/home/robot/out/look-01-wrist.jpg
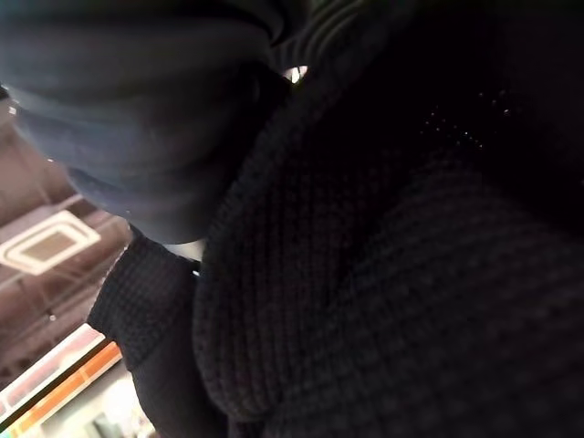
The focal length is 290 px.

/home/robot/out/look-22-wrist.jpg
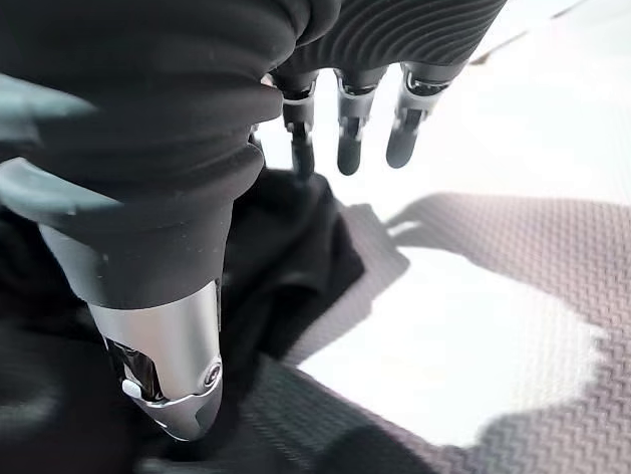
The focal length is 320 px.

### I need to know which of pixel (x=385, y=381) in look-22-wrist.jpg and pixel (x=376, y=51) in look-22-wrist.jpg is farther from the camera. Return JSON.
{"estimate": "pixel (x=385, y=381) in look-22-wrist.jpg"}

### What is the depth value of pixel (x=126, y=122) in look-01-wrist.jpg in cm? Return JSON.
{"estimate_cm": 5.1}

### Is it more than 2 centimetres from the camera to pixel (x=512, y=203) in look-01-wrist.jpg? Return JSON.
{"estimate": true}

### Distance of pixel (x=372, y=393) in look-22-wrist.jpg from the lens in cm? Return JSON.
{"estimate_cm": 12.0}

